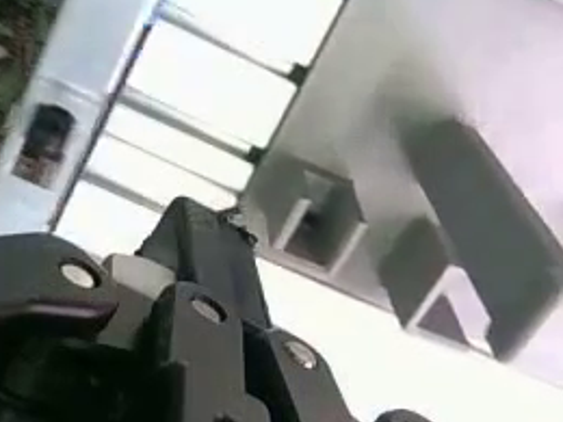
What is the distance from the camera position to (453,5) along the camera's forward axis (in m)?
0.355

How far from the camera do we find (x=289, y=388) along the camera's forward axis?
0.116m

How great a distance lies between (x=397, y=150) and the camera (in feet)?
1.246

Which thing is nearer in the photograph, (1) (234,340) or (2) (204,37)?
(1) (234,340)

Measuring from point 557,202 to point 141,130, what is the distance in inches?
7.22

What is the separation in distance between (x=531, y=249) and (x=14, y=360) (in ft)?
0.689

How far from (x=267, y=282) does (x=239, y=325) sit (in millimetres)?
289

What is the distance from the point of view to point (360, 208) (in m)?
0.359

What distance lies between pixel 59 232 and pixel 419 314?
0.163 metres

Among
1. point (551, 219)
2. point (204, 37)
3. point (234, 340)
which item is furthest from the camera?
point (551, 219)

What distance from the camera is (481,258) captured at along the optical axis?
0.993ft

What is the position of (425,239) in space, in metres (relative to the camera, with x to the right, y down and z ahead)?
(0.061, 0.013, 0.386)

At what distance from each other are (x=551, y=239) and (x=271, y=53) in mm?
137

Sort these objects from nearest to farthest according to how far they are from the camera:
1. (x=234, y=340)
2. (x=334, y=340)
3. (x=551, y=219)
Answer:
(x=234, y=340), (x=551, y=219), (x=334, y=340)

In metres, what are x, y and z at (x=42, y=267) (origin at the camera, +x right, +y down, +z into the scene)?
(-0.031, 0.007, 0.108)

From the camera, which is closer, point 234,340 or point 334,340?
point 234,340

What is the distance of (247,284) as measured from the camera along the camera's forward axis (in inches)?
5.70

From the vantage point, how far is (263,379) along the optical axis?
0.121 m

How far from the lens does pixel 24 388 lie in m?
0.103

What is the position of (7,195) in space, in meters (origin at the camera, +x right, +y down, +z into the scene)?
(-0.064, -0.004, 0.195)

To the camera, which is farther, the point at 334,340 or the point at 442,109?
the point at 334,340

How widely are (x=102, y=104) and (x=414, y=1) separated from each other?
0.642ft

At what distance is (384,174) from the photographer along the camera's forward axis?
1.262 feet
